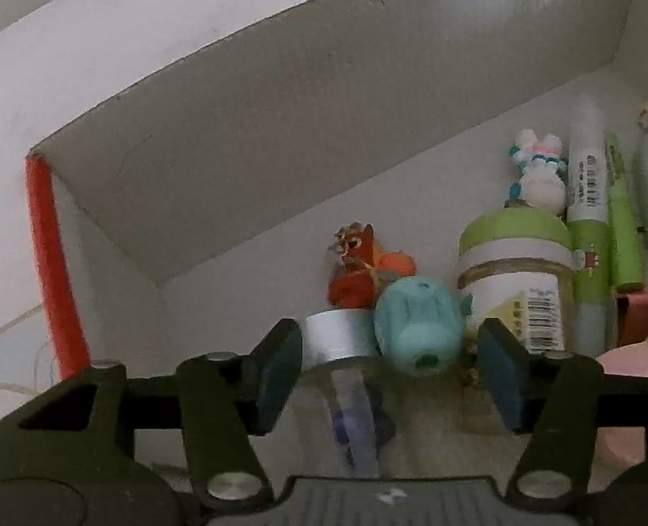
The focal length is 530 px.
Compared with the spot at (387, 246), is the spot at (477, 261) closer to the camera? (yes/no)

Yes

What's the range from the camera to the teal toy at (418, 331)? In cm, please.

Around 15.2 cm

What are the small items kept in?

An open pale box

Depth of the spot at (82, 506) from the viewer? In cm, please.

Around 5.8 cm

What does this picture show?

A dark two-fingered gripper is in front of an open pale box holding small jars, figurines, a teal rounded object and green-and-white tubes.

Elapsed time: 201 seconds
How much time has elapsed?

201 seconds

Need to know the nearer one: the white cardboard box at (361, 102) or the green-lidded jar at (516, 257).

The green-lidded jar

